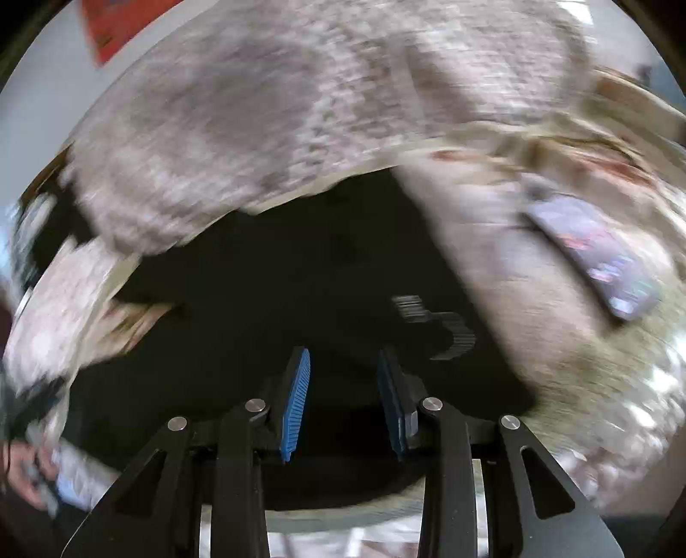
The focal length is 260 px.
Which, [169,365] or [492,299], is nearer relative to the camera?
[492,299]

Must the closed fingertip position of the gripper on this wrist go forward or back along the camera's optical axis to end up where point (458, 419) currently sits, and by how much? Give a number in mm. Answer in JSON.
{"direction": "back", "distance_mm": 60}

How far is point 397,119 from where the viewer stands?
1.381 ft

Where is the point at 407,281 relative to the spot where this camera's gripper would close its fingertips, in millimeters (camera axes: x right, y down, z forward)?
(52, -42, 81)

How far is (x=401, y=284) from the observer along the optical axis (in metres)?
0.209

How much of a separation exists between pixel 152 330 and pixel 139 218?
0.364 metres

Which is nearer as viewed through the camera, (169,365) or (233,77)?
(169,365)

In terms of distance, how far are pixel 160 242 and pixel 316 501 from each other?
24.43 inches

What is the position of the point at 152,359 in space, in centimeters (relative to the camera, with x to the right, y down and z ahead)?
(-22.6, 8.5, 24.9)

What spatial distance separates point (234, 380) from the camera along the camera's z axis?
19.6 centimetres

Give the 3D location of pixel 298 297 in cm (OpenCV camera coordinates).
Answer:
(-3.8, 0.8, 23.7)

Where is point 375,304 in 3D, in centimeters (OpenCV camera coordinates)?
(2.7, 1.3, 20.4)

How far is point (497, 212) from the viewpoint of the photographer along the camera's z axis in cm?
22.7

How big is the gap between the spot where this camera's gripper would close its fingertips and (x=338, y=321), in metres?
0.075

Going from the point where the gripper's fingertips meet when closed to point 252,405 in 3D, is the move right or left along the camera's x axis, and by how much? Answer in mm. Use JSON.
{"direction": "left", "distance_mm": 31}

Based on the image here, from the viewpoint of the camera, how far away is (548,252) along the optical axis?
0.174 m

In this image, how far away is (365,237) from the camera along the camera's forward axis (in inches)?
10.55

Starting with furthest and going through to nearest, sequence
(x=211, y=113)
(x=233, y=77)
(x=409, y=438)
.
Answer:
1. (x=211, y=113)
2. (x=233, y=77)
3. (x=409, y=438)

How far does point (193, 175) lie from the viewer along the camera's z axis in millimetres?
452

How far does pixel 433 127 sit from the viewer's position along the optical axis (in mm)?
432

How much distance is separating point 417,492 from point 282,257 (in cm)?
25.9

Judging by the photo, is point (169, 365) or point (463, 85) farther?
point (463, 85)

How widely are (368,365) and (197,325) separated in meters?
0.202

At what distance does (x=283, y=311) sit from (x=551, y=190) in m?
0.325

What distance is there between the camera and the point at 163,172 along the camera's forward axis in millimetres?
438

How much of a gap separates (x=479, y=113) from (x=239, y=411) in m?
0.589

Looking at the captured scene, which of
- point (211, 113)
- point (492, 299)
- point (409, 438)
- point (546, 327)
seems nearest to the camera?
point (409, 438)
